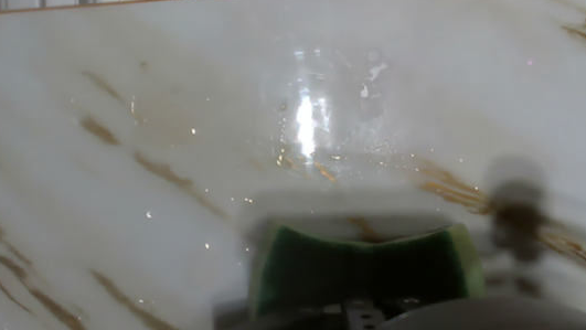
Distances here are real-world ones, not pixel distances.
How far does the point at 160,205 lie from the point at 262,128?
6.1 cm

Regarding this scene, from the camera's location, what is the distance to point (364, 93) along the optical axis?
23.7 centimetres

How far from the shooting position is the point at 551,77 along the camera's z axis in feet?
0.78

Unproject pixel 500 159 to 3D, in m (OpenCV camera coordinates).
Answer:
(0.097, -0.002, 0.236)

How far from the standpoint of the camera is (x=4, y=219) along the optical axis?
23.6 centimetres

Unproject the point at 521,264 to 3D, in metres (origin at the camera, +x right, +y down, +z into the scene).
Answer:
(0.106, 0.046, 0.234)

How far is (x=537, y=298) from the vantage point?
0.23 m

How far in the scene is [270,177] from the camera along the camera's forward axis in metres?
0.24

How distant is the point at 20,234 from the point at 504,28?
0.813 ft

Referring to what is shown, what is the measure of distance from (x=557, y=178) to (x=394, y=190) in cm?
7.5

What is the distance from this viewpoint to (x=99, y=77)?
23.8cm

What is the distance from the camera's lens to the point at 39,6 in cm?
24.1

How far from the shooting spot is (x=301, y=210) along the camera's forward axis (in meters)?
0.23

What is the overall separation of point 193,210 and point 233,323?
0.06 meters

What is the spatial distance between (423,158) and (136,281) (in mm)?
148

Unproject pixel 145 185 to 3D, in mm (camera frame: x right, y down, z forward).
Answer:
(-70, 10, 236)

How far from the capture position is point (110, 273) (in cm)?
23.5

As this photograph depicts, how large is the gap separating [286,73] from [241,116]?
0.03m
